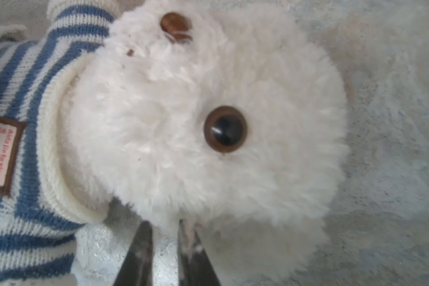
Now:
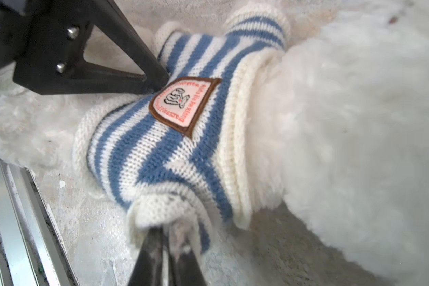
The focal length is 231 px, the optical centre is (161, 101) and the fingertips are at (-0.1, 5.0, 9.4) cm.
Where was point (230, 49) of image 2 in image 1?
[44, 63]
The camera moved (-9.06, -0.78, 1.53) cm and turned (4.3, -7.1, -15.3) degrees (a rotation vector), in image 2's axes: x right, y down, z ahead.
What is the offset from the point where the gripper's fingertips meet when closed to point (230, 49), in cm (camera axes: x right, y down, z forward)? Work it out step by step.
Same point in image 1: (44, 63)
Lens distortion: small
Corrected for the turn = (44, 63) rotated by (-4.3, 7.1, 15.3) degrees = (90, 58)
Parallax in x = 90 - 230 = -140 px
Pixels from centre = 90 - 161 = -71 px
Depth = (focal length * move right - pixels from centre * move ahead) / parallax = (231 * (-9.06) - (-71) * 1.53) / (-140) = (-2092.86 - (-108.63)) / (-140) = -1984.23 / (-140) = 14.2 cm
Right of the camera ≈ 4.3 cm
Down from the camera ≈ -3.0 cm
Offset = (right, down, depth) - fingertips = (4.3, -3.0, 14.2) - (-0.1, 5.0, 9.4) = (4.4, -8.0, 4.8) cm
Between the fingers? no
